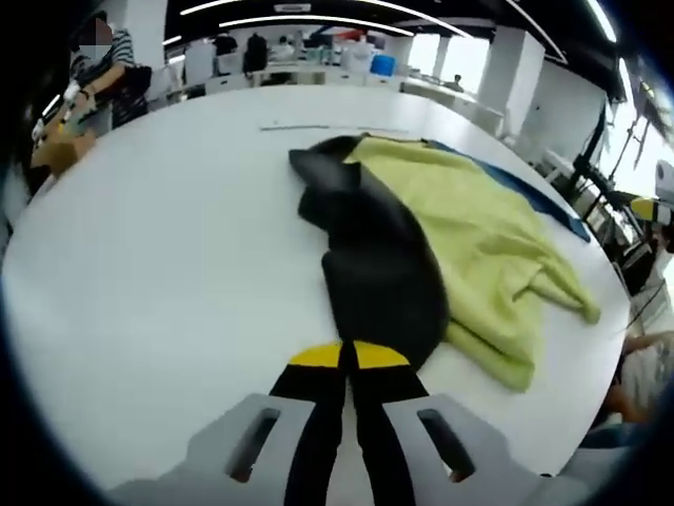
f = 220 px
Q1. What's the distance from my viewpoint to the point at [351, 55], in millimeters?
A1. 1596mm

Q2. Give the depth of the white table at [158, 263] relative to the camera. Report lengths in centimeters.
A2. 13.7cm

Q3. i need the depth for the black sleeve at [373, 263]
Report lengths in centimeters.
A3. 14.0cm

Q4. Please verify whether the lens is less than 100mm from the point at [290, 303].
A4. No

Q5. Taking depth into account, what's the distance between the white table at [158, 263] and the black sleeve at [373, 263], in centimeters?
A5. 17.4cm

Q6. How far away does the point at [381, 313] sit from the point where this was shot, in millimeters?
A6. 121mm

